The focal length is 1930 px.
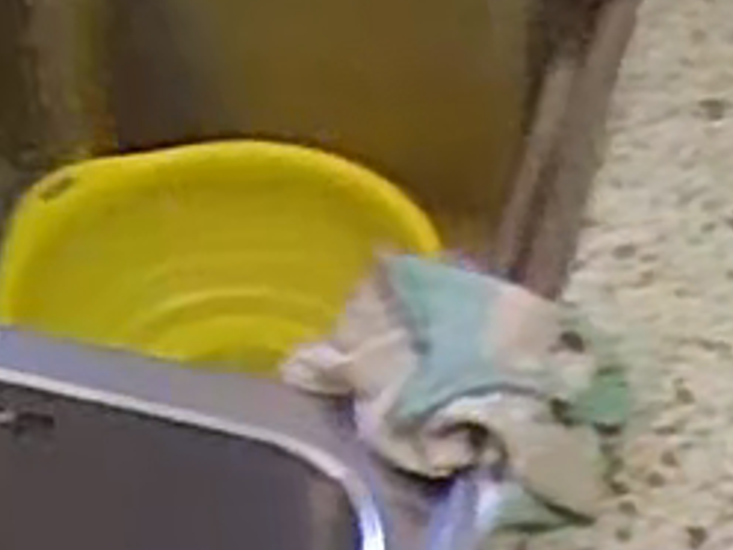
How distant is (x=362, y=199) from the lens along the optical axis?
39.54 inches

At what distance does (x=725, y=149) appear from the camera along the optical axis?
826 mm

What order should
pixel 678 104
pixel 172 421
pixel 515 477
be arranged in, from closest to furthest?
pixel 515 477 → pixel 172 421 → pixel 678 104

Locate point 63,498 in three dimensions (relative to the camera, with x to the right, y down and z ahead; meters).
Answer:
(-0.119, 0.088, 0.770)

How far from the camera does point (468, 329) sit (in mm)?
704

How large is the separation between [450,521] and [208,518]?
13.4 centimetres

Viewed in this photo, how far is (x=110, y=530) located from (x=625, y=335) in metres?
0.218

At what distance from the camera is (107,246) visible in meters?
0.996

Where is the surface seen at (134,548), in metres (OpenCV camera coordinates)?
(-0.092, 0.109, 0.777)

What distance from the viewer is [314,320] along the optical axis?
40.23 inches

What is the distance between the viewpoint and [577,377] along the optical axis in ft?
2.251

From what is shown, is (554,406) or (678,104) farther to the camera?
(678,104)

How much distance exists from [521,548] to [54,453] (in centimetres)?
19.9

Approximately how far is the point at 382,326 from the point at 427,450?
5.4 centimetres

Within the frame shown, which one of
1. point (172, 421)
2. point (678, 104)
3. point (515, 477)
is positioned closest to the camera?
point (515, 477)

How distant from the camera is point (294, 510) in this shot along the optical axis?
2.427 ft

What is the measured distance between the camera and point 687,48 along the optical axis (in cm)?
88.3

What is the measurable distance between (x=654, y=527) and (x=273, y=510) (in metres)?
0.153

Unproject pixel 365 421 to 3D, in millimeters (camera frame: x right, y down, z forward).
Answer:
(0, 54, 719)

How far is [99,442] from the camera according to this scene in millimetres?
748

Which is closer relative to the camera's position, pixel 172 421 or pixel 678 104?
pixel 172 421

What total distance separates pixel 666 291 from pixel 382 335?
12.3 cm
